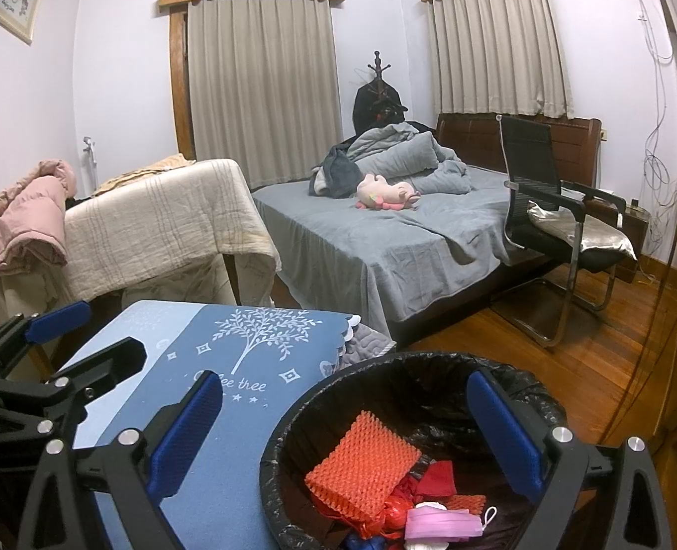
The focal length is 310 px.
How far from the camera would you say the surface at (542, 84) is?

~173.0 cm

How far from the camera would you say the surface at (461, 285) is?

~118.4 cm

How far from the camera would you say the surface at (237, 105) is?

~236.9 cm

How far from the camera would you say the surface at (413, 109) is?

~315.4 cm

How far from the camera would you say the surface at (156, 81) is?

~195.3 cm

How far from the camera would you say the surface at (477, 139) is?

~255.9 cm

